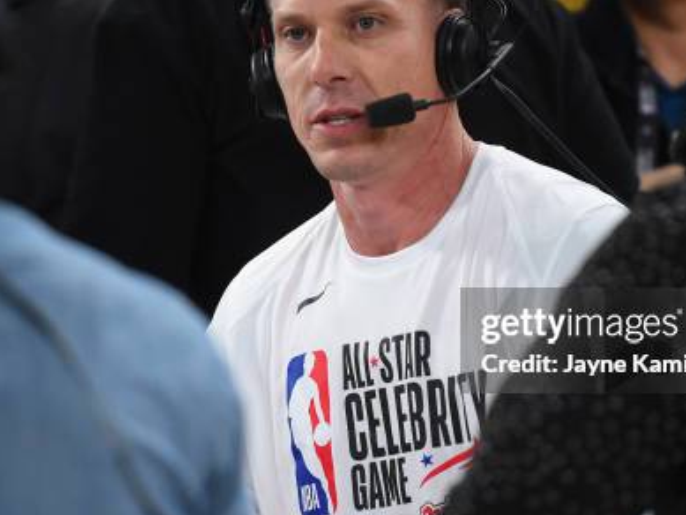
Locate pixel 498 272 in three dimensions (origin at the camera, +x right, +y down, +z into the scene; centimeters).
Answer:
(19, 2, 503)

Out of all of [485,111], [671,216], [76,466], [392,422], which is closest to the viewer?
[76,466]

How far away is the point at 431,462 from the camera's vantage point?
491 cm

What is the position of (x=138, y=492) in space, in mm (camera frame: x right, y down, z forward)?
(-150, 173, 2964)

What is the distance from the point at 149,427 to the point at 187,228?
3.28 m

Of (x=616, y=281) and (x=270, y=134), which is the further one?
(x=270, y=134)

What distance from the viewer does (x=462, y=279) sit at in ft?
16.6

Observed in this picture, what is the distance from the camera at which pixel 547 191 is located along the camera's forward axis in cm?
512

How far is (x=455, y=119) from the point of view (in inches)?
215

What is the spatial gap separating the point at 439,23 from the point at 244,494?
7.98 feet

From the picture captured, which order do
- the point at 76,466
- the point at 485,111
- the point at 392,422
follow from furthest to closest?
1. the point at 485,111
2. the point at 392,422
3. the point at 76,466

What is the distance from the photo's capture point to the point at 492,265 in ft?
16.6

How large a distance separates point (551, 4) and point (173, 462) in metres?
3.69

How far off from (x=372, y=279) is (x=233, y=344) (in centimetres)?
22

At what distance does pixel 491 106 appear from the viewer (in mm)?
6215

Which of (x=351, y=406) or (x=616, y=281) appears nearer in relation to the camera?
(x=616, y=281)

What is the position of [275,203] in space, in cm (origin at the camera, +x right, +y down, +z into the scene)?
(-10, -8, 620)

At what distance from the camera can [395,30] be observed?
552 centimetres

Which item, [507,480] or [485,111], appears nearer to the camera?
[507,480]

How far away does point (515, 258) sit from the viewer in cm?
503

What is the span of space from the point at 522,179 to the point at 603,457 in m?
1.79

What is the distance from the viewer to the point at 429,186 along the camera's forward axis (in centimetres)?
533

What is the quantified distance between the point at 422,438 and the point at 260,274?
1.94 ft
